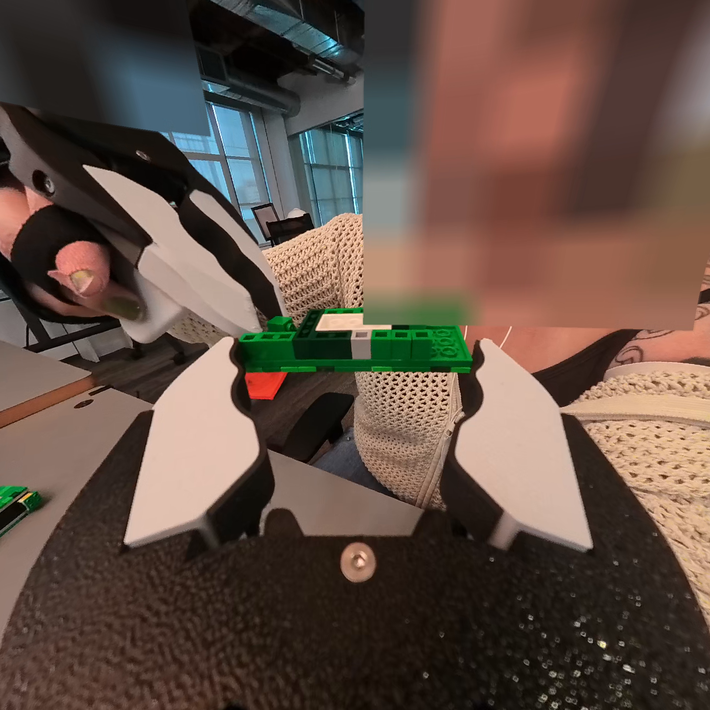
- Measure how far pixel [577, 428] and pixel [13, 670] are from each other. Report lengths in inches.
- 4.6 inches
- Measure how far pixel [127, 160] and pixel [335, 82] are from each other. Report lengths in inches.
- 228.8 inches
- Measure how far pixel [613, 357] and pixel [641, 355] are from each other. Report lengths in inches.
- 0.8 inches
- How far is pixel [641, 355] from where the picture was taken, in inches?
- 9.3 inches
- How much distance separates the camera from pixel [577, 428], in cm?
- 8.0 centimetres
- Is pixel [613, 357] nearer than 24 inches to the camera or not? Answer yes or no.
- Yes
